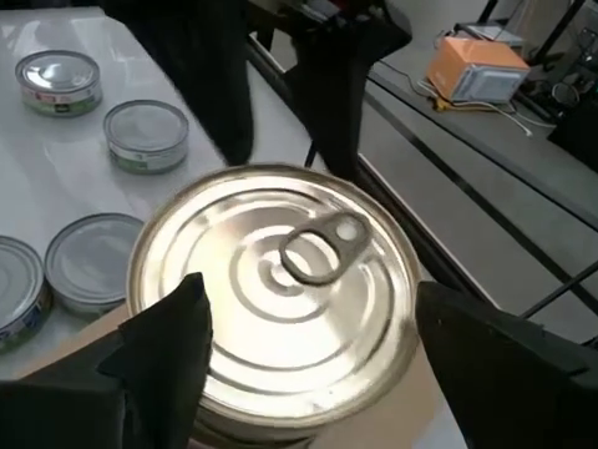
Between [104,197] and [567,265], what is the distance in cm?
188.4

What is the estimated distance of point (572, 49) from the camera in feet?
8.08

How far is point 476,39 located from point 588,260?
55.36 inches

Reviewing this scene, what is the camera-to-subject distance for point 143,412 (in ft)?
0.21

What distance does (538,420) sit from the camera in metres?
0.06

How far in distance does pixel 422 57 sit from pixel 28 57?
2.61 meters

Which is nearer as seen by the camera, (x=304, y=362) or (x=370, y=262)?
(x=304, y=362)

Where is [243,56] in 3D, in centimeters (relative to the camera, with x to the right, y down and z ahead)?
(-2.0, -6.0, 14.3)

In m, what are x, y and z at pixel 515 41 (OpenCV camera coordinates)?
(1.356, -1.150, 2.588)

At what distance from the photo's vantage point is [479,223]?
1.75 m

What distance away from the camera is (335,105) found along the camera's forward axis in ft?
0.66

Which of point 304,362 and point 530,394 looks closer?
point 530,394

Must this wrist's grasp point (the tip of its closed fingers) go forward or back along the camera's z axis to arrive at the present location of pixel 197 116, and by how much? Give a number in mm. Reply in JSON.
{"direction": "forward", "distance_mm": 43}

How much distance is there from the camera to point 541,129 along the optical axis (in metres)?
2.40

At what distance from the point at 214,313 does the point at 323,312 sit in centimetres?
2.9

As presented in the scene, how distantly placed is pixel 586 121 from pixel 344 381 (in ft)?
8.80

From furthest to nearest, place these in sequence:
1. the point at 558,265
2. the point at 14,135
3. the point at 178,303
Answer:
the point at 558,265, the point at 14,135, the point at 178,303

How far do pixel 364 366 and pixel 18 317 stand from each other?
0.840 feet

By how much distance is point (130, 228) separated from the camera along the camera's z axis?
1.040 ft

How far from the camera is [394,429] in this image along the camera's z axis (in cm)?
26.3

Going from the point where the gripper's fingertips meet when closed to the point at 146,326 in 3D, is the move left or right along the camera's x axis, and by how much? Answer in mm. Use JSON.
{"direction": "left", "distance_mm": 34}

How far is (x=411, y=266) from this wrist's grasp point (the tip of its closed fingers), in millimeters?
34

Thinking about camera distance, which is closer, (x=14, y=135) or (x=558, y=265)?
(x=14, y=135)

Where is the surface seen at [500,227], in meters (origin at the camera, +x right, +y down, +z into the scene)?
(0.862, 0.013, 1.768)

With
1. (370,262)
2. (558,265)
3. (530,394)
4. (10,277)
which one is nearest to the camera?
(530,394)

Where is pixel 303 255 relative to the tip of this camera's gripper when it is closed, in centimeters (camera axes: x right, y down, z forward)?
(-0.4, -1.0, 1.3)

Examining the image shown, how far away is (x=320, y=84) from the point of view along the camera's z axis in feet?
0.68
